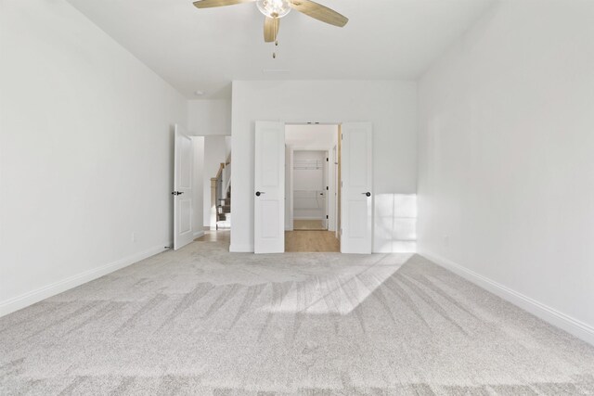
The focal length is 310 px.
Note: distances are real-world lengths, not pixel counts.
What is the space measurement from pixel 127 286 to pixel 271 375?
6.85ft

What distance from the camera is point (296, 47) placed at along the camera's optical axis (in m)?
3.71

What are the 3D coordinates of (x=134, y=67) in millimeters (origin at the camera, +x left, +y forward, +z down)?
(2114, 3959, -1699)

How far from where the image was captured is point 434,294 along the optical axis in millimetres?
2719

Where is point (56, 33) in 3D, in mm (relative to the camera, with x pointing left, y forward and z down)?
(2150, 2723, -1466)

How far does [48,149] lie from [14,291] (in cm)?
116

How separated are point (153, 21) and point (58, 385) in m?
3.26

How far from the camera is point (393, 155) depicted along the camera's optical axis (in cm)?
483

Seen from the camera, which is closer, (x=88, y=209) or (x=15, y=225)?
(x=15, y=225)

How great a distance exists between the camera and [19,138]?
2346 mm

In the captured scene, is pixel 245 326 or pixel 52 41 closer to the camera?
pixel 245 326

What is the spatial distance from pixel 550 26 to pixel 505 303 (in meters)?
2.12

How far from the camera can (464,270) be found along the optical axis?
3.28 meters

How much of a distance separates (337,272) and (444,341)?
5.88 feet

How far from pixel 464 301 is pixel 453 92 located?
2413 mm

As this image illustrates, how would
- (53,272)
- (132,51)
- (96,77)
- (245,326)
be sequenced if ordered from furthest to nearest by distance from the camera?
(132,51) → (96,77) → (53,272) → (245,326)

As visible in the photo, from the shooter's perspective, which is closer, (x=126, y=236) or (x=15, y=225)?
(x=15, y=225)

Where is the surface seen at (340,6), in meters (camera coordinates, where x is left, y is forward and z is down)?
(-0.41, 2.90, -1.82)

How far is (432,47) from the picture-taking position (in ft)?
12.2

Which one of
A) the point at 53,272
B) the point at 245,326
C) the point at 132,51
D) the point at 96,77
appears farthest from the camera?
the point at 132,51

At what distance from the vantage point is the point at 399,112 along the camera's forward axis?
4844 millimetres

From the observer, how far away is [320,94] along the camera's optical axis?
4855mm

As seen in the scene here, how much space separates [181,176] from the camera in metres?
5.05
